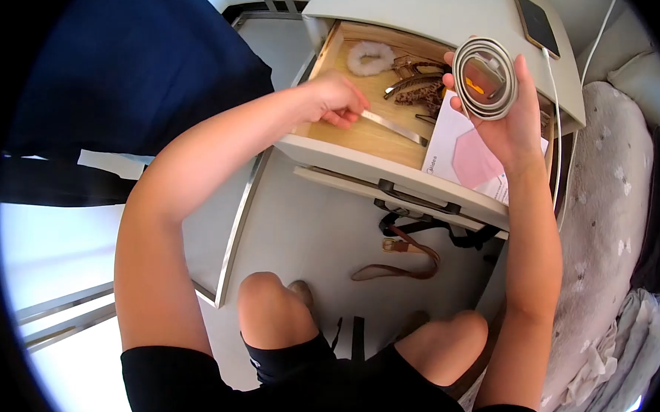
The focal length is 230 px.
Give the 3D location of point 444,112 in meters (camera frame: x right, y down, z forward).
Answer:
(0.169, -0.143, 0.291)

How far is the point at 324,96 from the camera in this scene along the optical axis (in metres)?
0.245

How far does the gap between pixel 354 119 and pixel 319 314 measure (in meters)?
0.589

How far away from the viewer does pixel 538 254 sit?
172mm

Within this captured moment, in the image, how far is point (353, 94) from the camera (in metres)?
0.280

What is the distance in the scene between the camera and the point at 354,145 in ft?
1.159

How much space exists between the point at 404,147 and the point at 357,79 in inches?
5.63

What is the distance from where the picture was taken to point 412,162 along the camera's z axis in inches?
13.28

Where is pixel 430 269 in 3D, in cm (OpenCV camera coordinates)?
(30.4, 19.4, 62.3)

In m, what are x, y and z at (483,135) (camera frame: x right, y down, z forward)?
(0.176, -0.084, 0.211)

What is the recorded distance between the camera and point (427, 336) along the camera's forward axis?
1.221 ft

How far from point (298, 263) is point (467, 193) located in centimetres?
57.3

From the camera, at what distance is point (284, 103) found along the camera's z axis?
0.216m

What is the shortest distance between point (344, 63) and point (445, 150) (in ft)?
0.740

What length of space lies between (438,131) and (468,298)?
581mm

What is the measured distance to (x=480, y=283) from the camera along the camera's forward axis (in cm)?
60.7

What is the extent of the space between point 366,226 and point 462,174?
38.6 cm

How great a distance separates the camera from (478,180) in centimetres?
30.6
